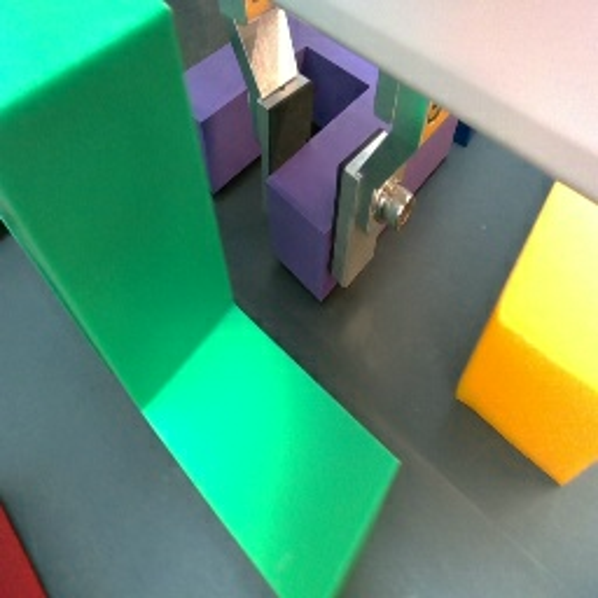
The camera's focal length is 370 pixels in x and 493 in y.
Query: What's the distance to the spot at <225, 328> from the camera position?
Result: 93 mm
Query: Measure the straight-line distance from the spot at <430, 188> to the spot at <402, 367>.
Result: 80 mm
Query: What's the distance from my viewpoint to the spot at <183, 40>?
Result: 223 mm
